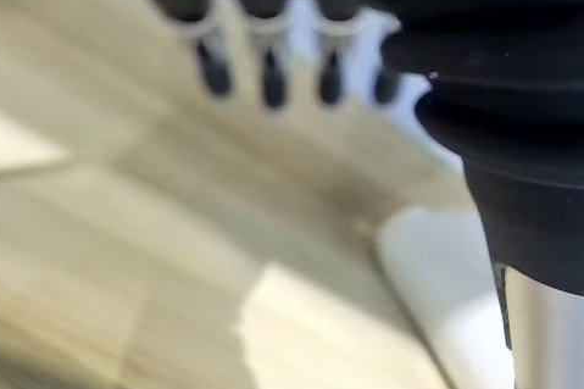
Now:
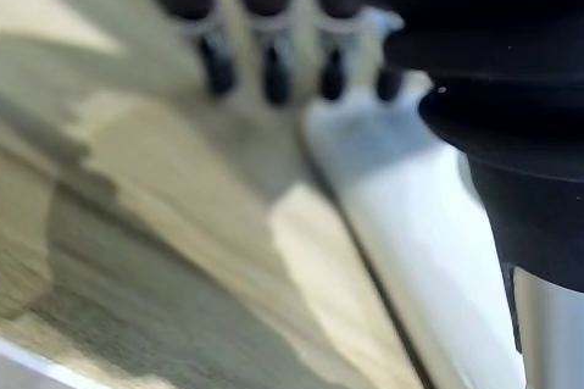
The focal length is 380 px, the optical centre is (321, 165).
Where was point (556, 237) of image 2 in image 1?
on the gripper
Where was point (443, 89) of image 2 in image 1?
on the gripper
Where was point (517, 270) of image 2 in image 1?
on the gripper
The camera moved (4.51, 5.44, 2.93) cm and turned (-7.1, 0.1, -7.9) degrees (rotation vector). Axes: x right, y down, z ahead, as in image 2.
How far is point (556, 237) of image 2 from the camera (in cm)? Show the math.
Same point in image 1: it moves with the camera, so can't triangulate
Depth ~ 7.4 cm
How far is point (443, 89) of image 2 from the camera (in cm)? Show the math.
Same point in image 1: it moves with the camera, so can't triangulate
Depth ~ 7.6 cm
